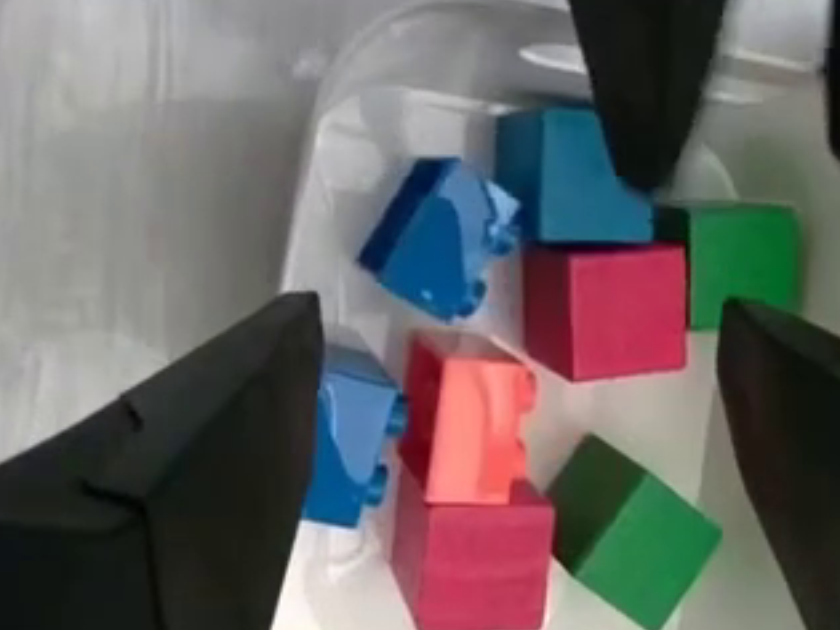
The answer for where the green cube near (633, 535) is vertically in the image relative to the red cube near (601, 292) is down.
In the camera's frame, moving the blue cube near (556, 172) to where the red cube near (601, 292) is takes 0.010 meters right, 0.028 meters down and 0.002 meters back.
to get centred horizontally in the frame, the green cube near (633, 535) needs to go left.
